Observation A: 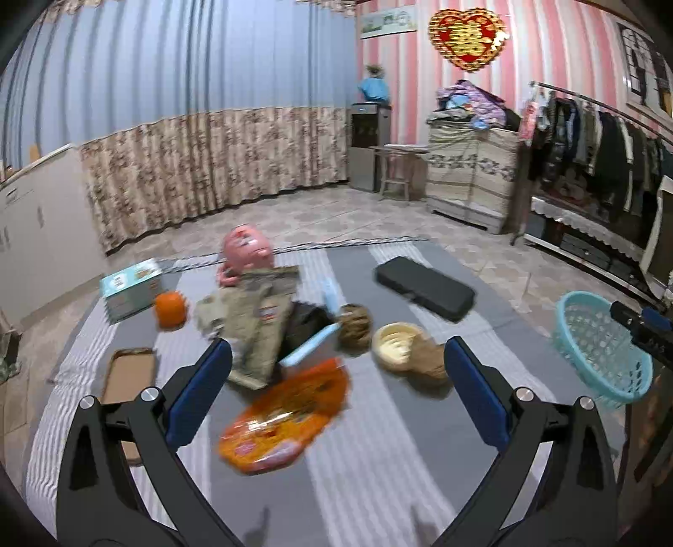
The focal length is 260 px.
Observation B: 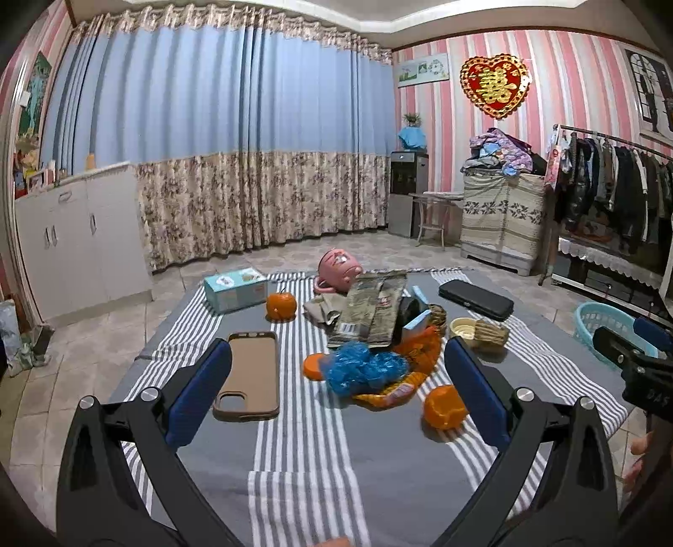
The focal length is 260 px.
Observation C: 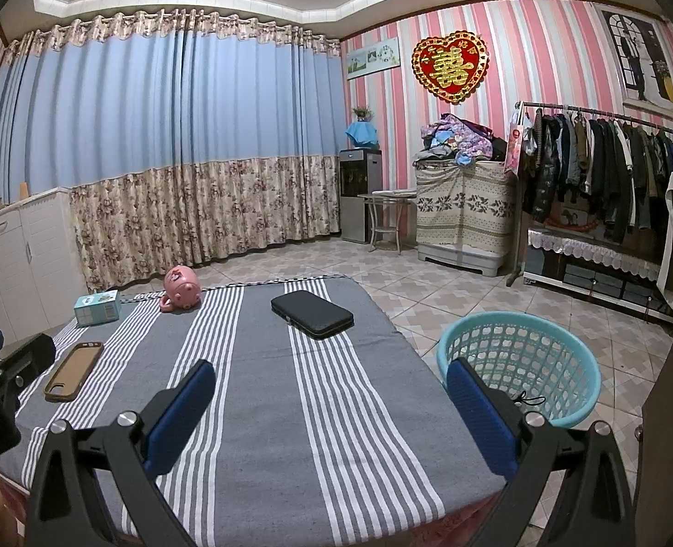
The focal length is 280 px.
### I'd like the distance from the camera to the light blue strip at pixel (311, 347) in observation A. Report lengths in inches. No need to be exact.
approx. 8 in

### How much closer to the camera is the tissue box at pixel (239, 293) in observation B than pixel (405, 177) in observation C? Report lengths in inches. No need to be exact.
94 in

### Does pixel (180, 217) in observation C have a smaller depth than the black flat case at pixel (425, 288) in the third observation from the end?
nope

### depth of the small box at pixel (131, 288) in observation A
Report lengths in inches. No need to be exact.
approx. 12 in

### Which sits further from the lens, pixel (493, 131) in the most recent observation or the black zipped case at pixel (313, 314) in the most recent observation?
pixel (493, 131) in the most recent observation

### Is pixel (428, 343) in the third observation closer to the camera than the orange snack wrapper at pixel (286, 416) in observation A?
nope

